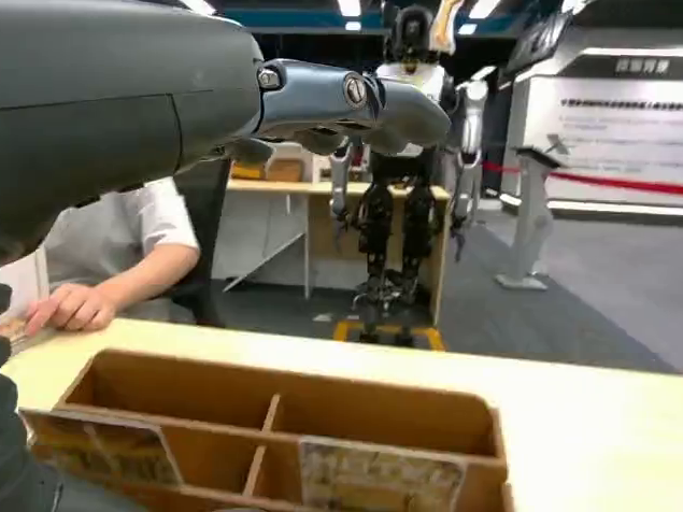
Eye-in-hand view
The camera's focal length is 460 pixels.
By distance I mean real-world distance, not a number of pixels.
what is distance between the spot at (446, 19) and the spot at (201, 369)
1696 millimeters

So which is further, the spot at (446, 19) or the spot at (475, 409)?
The spot at (446, 19)

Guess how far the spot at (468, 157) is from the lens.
1710 millimeters

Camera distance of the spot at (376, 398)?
186 millimeters

